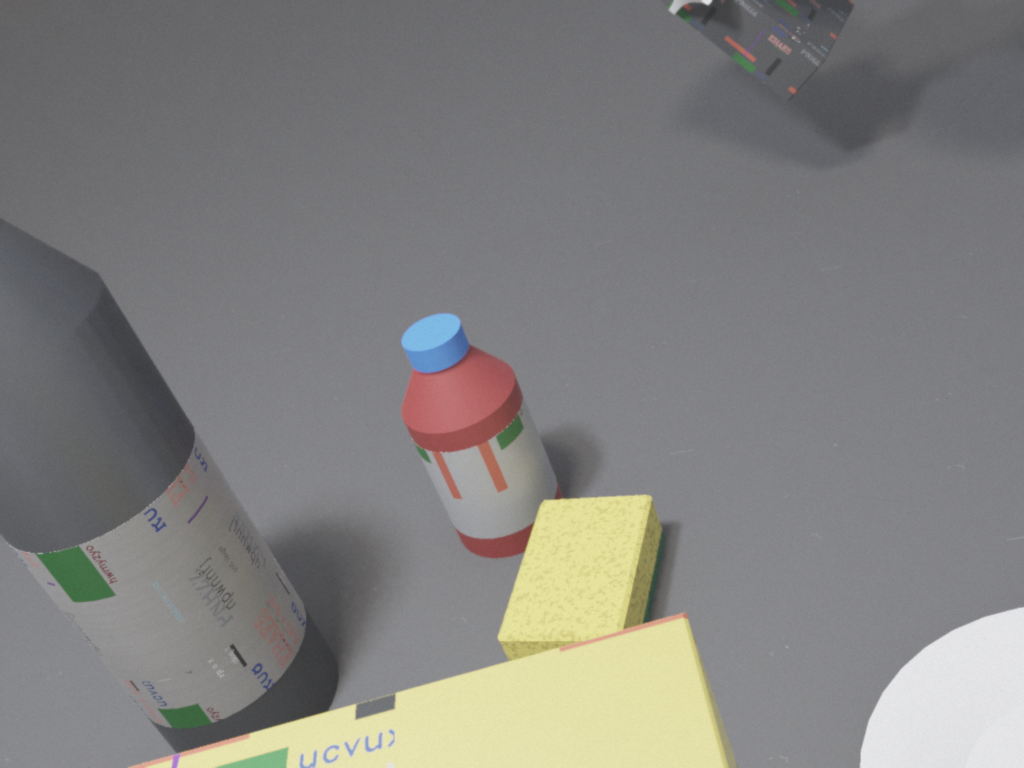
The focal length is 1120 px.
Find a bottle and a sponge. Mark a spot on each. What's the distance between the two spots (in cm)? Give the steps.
Bottle: pixel (475, 438), depth ~ 54.4 cm
Sponge: pixel (584, 573), depth ~ 51.8 cm
Gap across the image ~ 8.0 cm
Depth gap = 54.4 - 51.8 = 2.6 cm
Straight-line distance = sqrt(gap across the image**2 + depth gap**2) = sqrt(8.0**2 + 2.6**2) = 8.4 cm
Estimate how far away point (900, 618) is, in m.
0.48
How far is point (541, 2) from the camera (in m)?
1.32
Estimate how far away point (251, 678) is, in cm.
50.2
